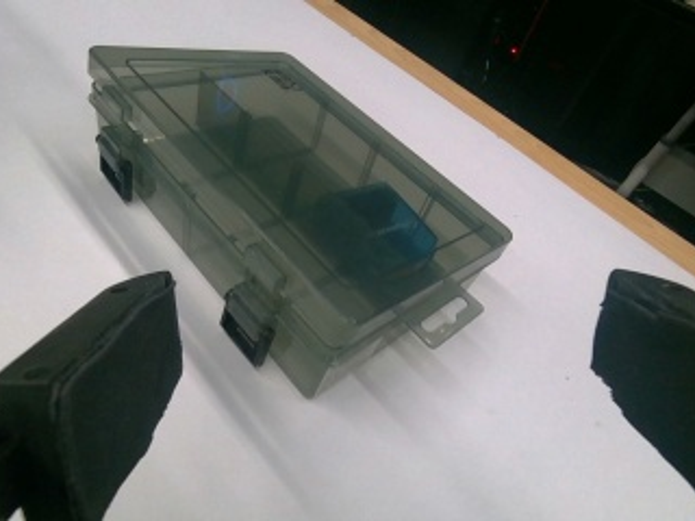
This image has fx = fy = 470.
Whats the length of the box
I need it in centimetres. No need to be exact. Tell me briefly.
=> The longest visible dimension of the box is 22 centimetres.
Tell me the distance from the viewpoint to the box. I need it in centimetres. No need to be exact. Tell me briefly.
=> The distance from the camera to the box is 27 centimetres.
